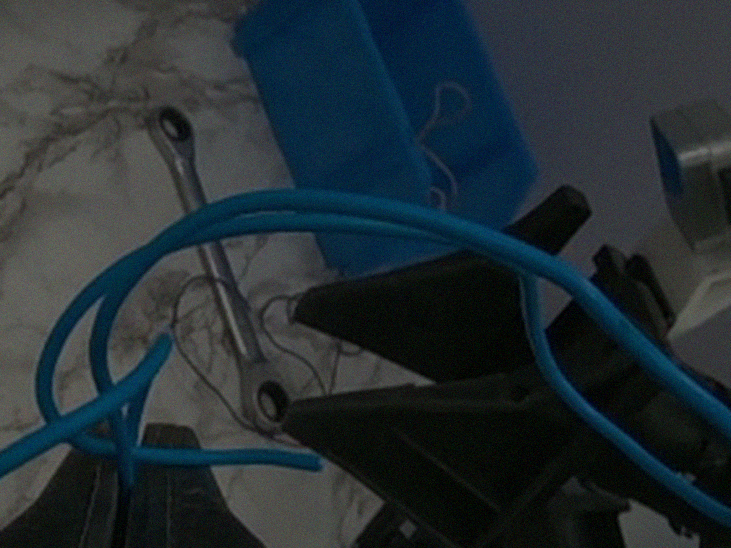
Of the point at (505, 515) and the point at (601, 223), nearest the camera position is the point at (505, 515).
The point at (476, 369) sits 446 millimetres from the camera.
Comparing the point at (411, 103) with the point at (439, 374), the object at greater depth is the point at (411, 103).
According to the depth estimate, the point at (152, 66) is 712 millimetres from the camera.
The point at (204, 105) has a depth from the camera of 735 millimetres.
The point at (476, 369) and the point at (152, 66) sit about 379 millimetres from each other.
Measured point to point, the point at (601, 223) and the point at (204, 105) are 344 millimetres apart.
